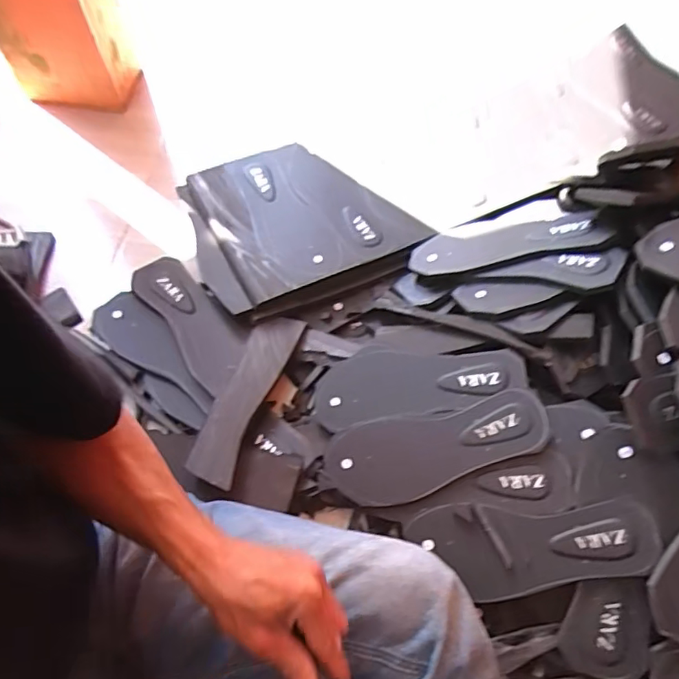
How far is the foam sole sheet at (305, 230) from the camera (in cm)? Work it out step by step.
Edge pixels: (208, 289), (427, 225)
Real size: about 33.6 cm
Apparent size = sqrt((427 - 208)^2 + (289 - 225)^2) = 228 px
Focal length: about 530 px
Distance from the camera = focal length * real size / apparent size = 530 * 33.6 / 228 = 78.1 cm
